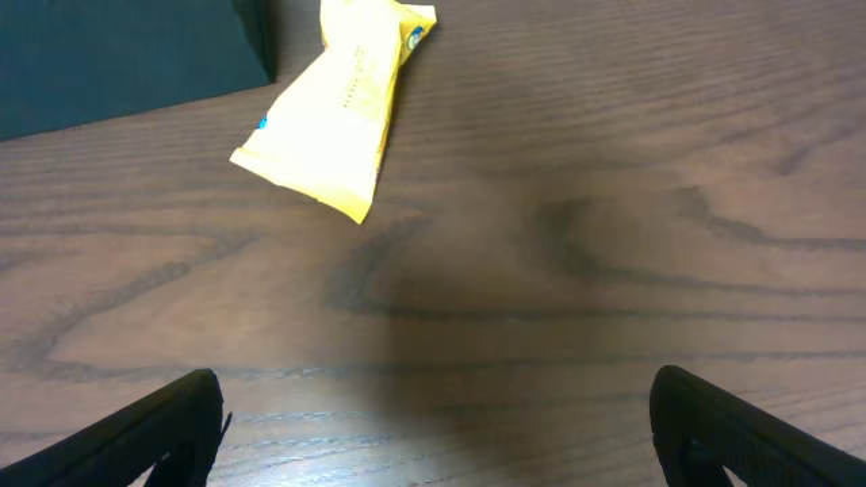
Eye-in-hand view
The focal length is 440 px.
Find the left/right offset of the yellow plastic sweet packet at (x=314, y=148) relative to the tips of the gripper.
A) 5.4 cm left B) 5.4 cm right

A)

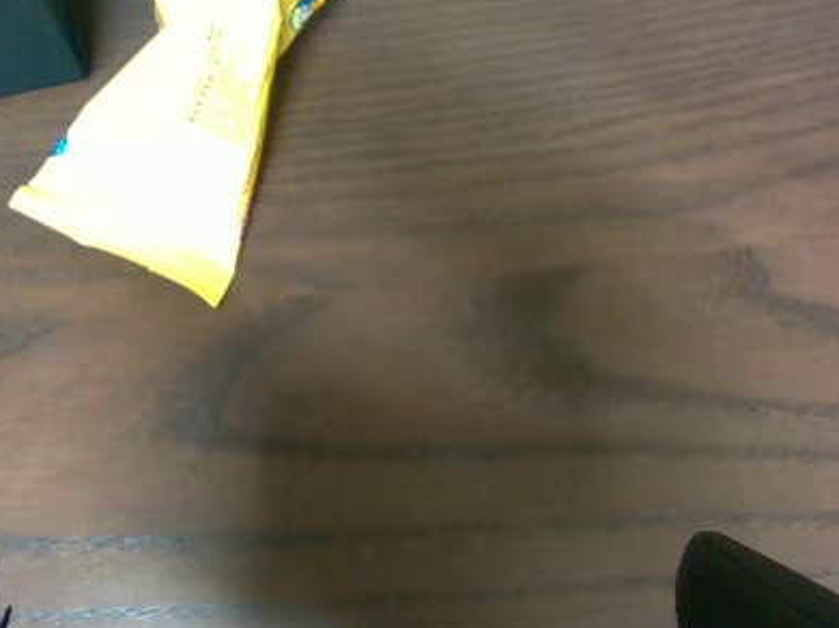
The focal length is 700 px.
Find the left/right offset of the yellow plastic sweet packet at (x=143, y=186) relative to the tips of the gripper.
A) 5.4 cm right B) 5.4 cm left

B)

